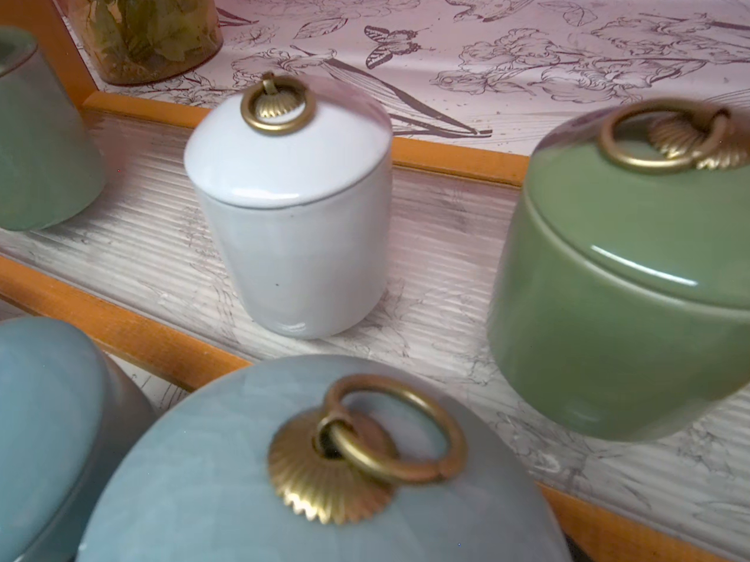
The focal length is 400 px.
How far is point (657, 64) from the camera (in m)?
0.32
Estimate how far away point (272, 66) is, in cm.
40.3
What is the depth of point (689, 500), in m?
0.14
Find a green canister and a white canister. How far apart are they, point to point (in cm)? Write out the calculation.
Green canister: at (698, 232), depth ≈ 8.7 cm
White canister: at (289, 151), depth ≈ 12.4 cm
Gap across the image ≈ 9.7 cm
Depth gap = 12.4 - 8.7 = 3.7 cm
Distance = √(gap across the image² + depth gap²) = √(9.7² + 3.7²) = 10.4 cm
